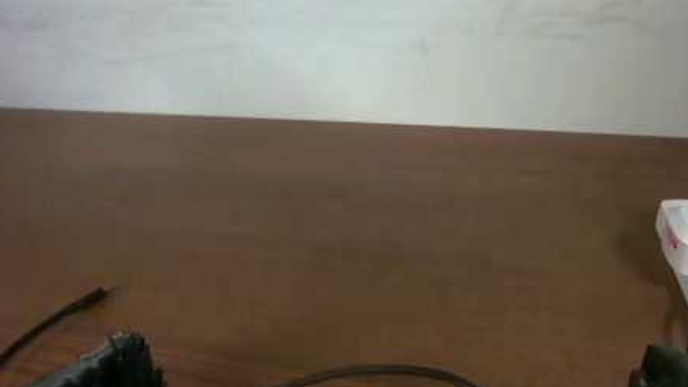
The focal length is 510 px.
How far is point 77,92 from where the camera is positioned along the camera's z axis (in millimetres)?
734

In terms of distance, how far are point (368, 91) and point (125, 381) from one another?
55.1 cm

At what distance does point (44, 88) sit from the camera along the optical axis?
2.446 feet

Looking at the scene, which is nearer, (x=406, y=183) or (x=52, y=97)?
(x=406, y=183)

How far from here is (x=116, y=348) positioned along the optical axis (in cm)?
8.9

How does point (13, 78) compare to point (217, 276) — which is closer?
point (217, 276)

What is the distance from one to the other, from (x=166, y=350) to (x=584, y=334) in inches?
10.59

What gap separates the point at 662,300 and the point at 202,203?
398 millimetres

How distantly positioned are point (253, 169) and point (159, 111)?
0.779 ft

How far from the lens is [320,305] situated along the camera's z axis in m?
0.362

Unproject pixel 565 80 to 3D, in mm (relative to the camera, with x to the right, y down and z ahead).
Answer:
(249, -127, 542)

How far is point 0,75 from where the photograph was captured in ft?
2.477

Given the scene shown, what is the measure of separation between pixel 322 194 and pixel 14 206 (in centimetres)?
29.6

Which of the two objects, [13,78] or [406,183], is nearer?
[406,183]

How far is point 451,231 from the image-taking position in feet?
1.392

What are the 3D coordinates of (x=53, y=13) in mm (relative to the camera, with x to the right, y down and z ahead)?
(-368, -231, 680)

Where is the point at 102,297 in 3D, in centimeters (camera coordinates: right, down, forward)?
(-17.4, 7.5, 39.0)

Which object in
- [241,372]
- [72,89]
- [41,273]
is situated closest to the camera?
[241,372]

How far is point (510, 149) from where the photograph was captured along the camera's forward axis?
1.793 feet

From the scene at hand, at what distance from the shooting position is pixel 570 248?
1.275 feet

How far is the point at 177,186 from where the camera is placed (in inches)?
21.04

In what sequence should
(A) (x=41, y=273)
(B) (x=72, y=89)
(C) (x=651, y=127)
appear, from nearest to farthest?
(A) (x=41, y=273), (C) (x=651, y=127), (B) (x=72, y=89)

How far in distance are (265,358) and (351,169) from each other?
0.252 m
